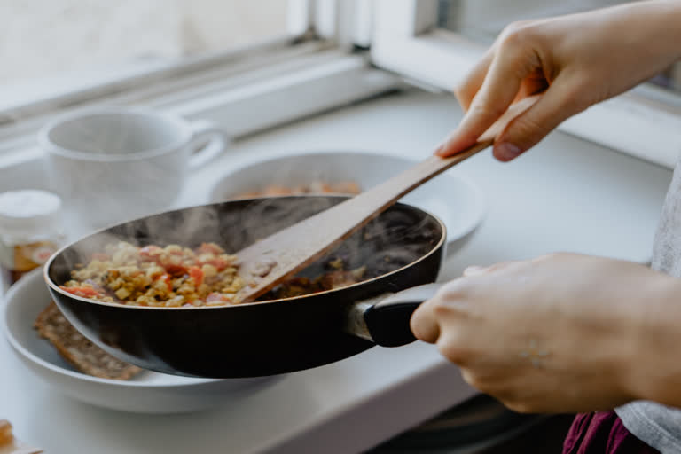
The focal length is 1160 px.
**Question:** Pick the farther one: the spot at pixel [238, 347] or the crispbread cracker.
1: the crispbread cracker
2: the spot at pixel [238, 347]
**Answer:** 1

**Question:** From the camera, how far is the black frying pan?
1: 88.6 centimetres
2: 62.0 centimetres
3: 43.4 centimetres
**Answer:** 2

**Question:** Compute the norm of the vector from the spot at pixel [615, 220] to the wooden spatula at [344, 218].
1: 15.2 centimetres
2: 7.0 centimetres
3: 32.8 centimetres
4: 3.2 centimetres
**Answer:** 3

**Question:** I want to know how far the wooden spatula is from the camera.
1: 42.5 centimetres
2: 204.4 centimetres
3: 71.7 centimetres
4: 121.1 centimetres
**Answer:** 3

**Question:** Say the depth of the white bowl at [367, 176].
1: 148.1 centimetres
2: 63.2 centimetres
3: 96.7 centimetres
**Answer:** 3

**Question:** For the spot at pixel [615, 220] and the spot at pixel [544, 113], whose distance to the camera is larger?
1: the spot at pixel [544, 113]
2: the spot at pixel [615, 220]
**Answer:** 2

